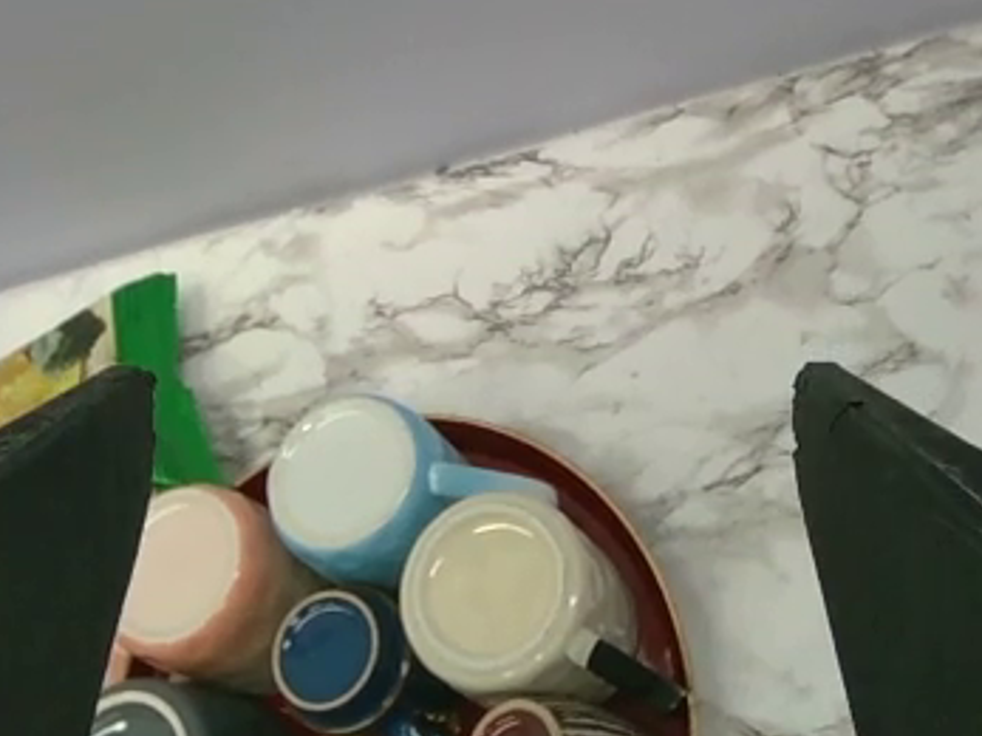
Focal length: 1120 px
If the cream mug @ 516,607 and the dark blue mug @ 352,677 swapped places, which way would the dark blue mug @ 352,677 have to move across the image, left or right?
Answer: right
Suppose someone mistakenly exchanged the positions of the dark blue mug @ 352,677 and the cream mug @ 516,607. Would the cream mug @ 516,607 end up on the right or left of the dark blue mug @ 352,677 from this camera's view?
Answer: left
